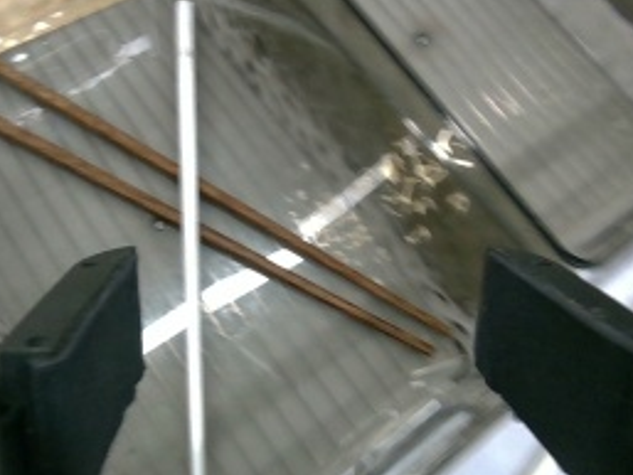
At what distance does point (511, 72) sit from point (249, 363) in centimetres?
20.0

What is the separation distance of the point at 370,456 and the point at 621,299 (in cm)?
13.7

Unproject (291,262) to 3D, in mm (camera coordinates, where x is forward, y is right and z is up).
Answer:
(231, -11, -11)

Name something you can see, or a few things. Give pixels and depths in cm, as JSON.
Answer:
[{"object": "white chopstick", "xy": [190, 230], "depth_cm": 22.0}]

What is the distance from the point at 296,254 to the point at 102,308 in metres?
0.157

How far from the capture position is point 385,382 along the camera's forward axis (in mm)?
222

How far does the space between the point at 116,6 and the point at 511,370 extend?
0.259m

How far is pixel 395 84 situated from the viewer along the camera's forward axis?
190mm

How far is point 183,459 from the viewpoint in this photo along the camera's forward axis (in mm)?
198

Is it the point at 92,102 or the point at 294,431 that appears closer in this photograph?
the point at 294,431

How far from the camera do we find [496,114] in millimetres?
277

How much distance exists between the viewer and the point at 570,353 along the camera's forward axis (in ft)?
0.265

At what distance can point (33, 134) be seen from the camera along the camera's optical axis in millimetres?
229

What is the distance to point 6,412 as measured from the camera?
0.204 feet

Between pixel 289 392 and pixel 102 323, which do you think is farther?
pixel 289 392

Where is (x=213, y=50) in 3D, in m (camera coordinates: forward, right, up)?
(0.261, -0.051, 0.092)

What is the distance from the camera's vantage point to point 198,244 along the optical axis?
22.7cm

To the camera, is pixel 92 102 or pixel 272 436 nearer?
pixel 272 436
